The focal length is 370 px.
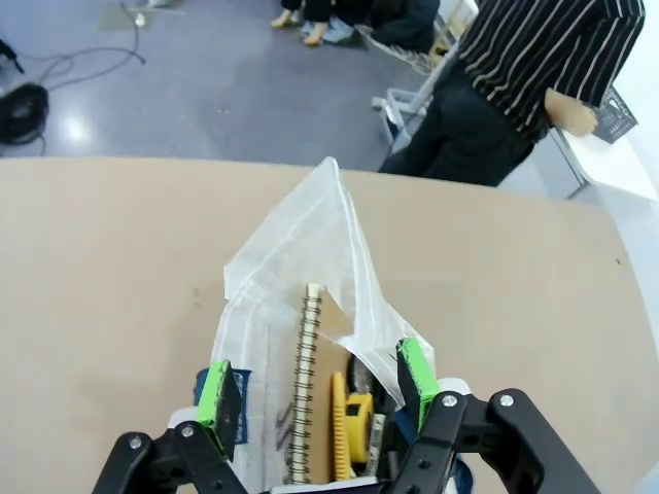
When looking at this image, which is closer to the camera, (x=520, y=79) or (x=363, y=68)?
(x=520, y=79)

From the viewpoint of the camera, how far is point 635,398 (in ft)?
1.83

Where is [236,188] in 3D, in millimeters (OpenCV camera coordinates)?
(-118, -90, 420)

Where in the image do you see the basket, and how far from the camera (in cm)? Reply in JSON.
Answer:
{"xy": [620, 108], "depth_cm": 93.5}

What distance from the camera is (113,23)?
1.61 metres

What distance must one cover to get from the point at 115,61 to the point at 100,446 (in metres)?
2.02

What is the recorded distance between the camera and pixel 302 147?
5.498 ft

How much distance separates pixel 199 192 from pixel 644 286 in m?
1.50

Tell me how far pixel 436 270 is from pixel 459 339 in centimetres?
9.6

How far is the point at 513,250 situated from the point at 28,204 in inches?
26.69

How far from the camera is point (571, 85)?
25.32 inches

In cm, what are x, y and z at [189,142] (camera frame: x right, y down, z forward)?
(-64.8, -54.3, 149.2)

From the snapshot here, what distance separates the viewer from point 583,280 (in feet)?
1.98

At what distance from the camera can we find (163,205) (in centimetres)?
38.0

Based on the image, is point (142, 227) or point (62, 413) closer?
point (62, 413)

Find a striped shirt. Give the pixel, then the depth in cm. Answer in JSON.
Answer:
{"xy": [515, 83], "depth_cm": 73.5}

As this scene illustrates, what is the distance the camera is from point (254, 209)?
1.373 feet

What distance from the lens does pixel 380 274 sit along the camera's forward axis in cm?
44.3

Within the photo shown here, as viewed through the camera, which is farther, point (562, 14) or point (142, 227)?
point (562, 14)
